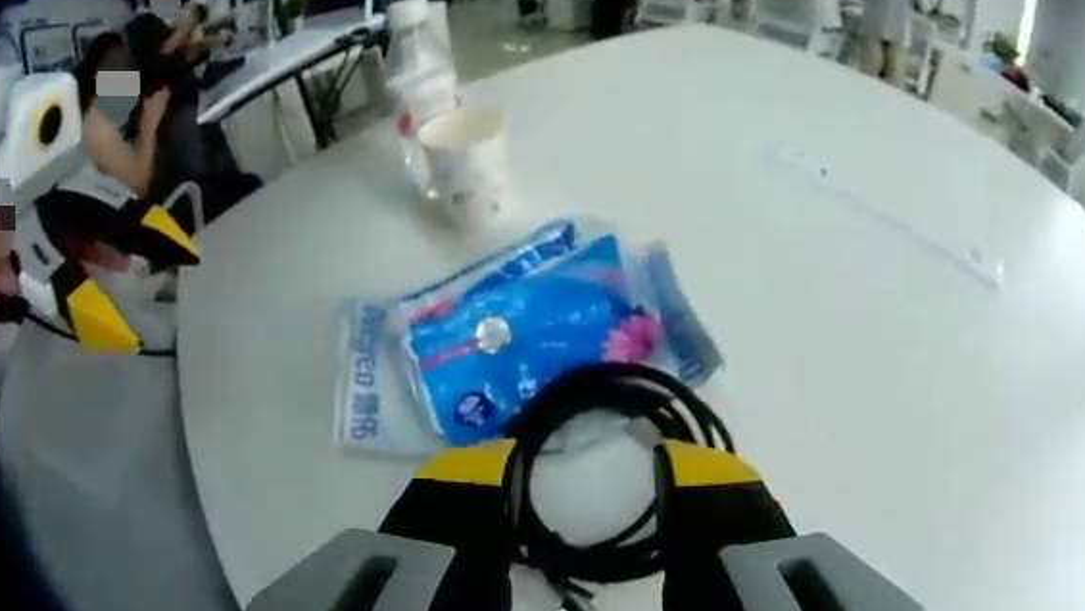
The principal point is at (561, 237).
I need the 3D location of the bottle in the camera's coordinate frame (x forward, y left, z up). What is it in cm? [27.4, 12.2, 14.1]
Camera-frame coordinates of the paper cup (x forward, y left, z up), in cm? [29.4, 7.4, 3.6]
